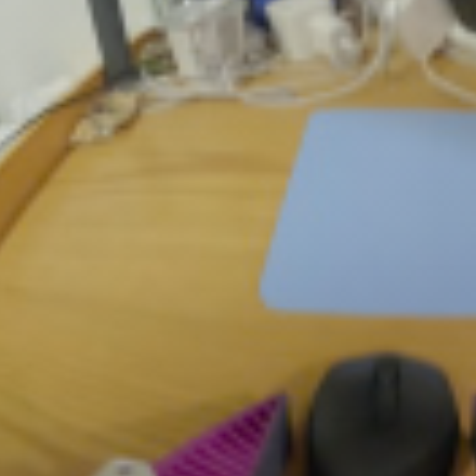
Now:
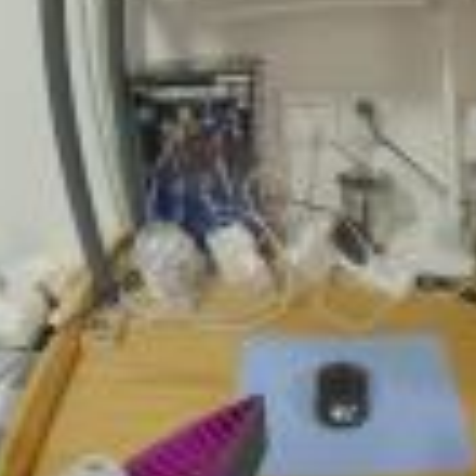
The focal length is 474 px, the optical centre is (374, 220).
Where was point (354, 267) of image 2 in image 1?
[473, 37]
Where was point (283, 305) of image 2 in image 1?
[373, 71]
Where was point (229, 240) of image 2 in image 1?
[298, 4]
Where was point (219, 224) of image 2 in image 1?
out of view
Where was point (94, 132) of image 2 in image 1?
out of view
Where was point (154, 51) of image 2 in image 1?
out of view
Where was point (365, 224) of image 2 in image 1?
out of view
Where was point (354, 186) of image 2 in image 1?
out of view
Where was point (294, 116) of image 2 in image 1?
out of view
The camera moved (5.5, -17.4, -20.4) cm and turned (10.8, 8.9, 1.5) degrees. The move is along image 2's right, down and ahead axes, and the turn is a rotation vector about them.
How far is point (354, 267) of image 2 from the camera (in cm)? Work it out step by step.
Match in image 1: (473, 37)
Lens distortion: too large to triangulate
Estimated depth ≈ 71.7 cm
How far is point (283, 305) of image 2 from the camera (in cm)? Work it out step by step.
Match in image 1: (373, 71)
Lens distortion: small
With the camera's turn undone = (373, 71) rotated by (-10.8, -8.9, -1.5) degrees = (297, 165)
Shift in y = 165 - 305 = -140 px
Pixels from centre = 165 - 220 = -55 px
Depth = (focal length * move down - pixels from centre * move ahead) / shift = (474 * (-17.4) - (-55) * (-20.4)) / (-140) = (-8247.6 - 1122) / (-140) = -9369.6 / (-140) = 66.9 cm
